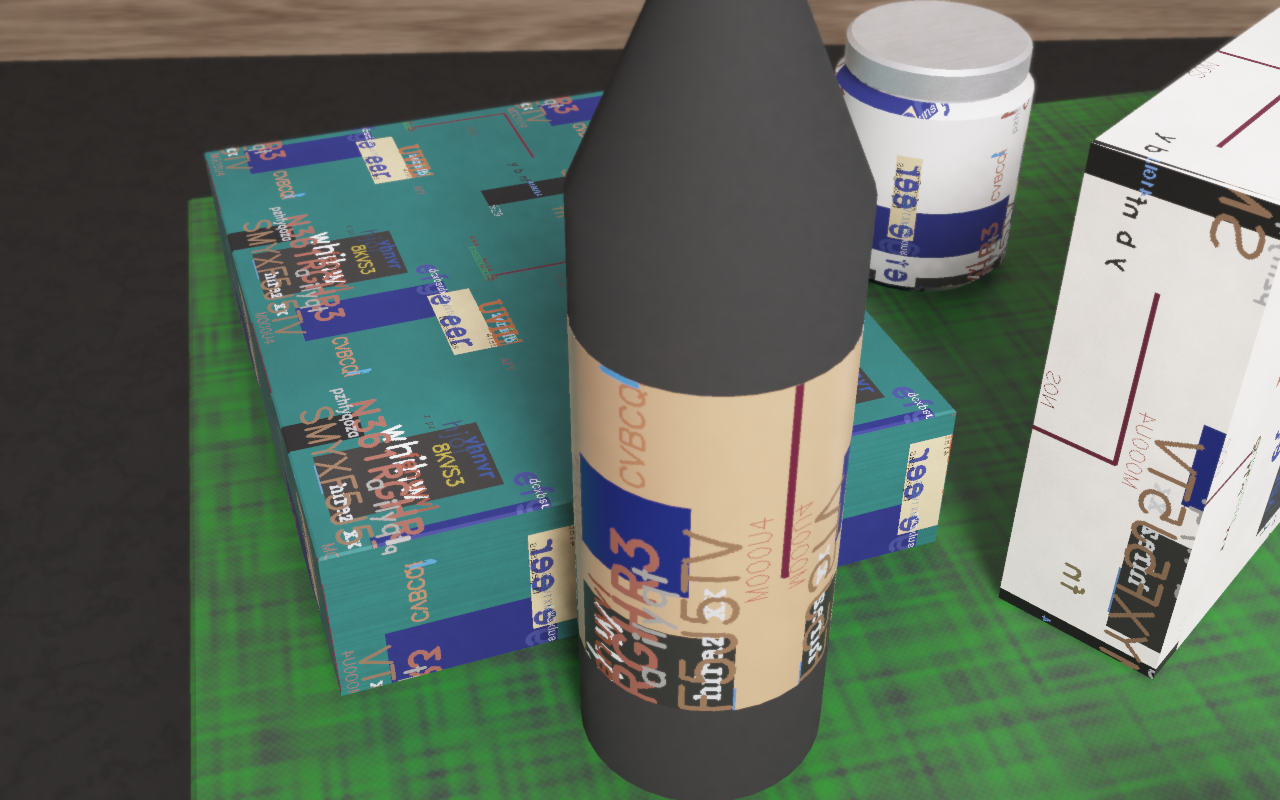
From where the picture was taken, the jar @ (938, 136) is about 24.1 in away.
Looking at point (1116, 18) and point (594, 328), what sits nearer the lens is point (594, 328).
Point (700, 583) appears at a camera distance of 15.2 in.
